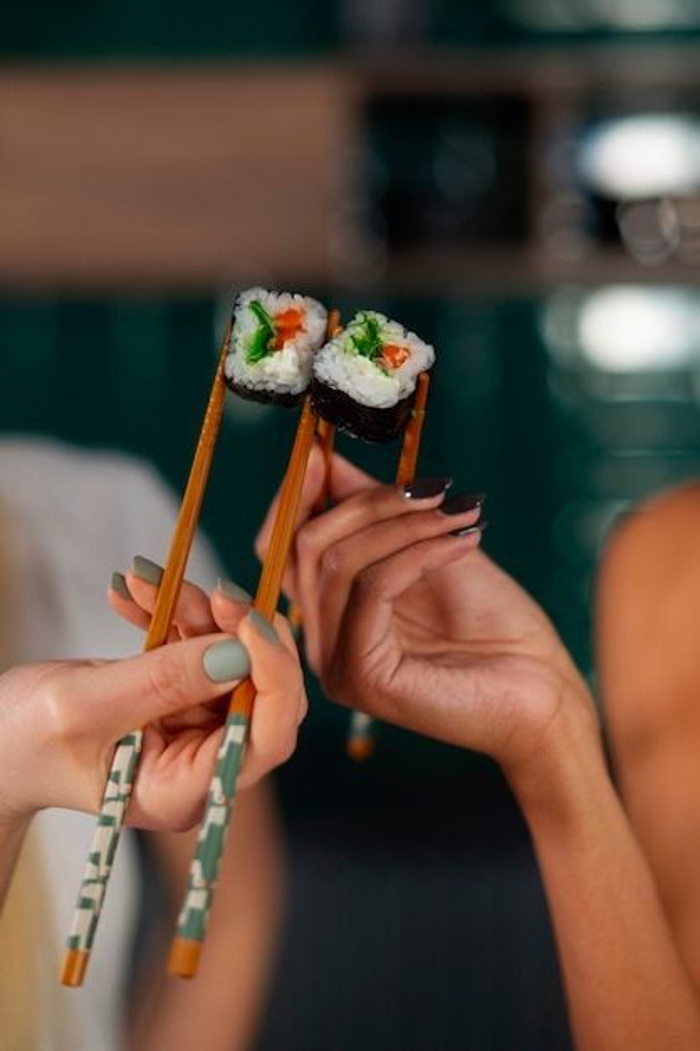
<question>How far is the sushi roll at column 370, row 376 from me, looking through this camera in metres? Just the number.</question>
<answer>0.626</answer>
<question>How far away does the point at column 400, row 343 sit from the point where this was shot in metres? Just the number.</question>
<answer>0.640</answer>
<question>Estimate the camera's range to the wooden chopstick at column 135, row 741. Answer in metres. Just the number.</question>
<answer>0.595</answer>
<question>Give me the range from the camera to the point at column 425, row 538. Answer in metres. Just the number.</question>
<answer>0.642</answer>
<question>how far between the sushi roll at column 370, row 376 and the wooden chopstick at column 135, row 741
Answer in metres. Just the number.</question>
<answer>0.133</answer>
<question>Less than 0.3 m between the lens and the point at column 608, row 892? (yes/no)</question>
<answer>No.</answer>
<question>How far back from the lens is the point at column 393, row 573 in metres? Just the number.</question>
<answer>0.644</answer>
